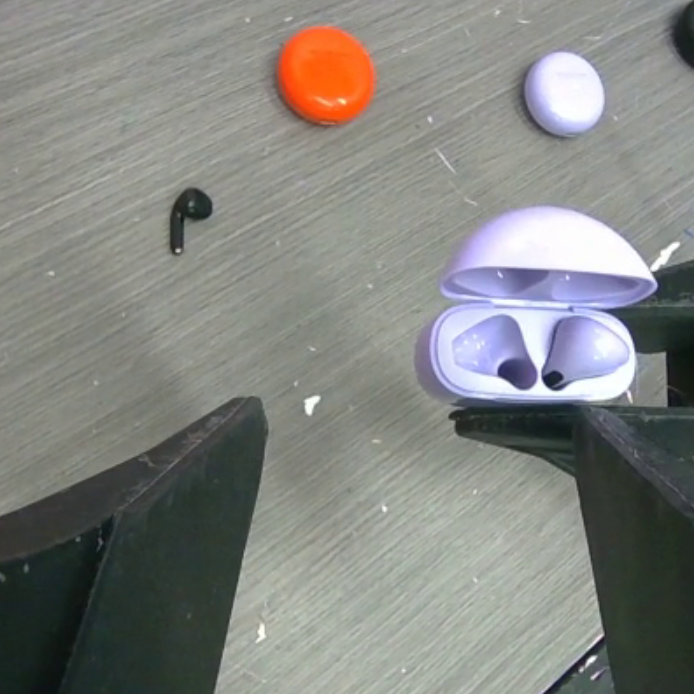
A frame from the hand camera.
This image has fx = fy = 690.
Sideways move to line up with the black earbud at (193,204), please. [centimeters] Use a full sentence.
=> Compared with the fingertips, the black earbud at (193,204) sits off to the side by 10.7 cm to the left.
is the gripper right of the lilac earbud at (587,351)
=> no
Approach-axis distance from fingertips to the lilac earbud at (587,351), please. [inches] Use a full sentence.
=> The forward distance from the fingertips along the approach axis to the lilac earbud at (587,351) is 0.4 in.
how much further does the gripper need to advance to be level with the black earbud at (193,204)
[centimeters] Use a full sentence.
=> Measured along the approach axis, the fingertips are short of the black earbud at (193,204) by 17.0 cm.
